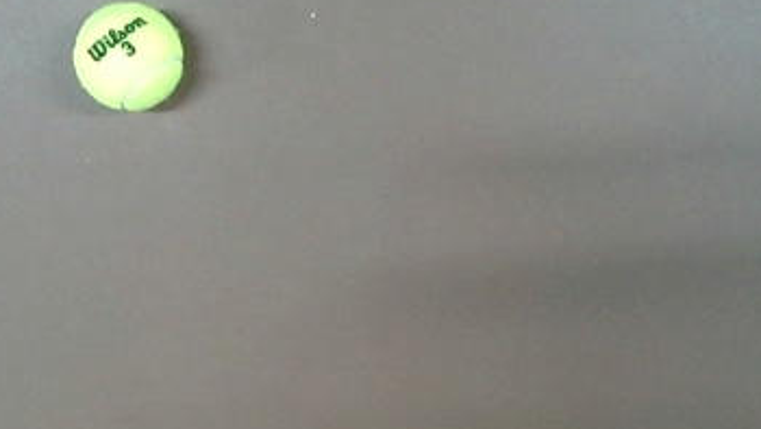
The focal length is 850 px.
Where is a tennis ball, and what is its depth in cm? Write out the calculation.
Pixel: (131, 53)
Opposite edges: (72, 56), (183, 56)
Apparent size = 183 - 72 = 111 px
True size ≈ 6.9 cm
Depth = focal length × true size / apparent size = 850 × 6.9 / 111 = 52.8 cm
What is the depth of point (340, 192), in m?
0.590
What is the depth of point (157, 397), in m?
0.611
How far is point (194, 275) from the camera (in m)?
0.597
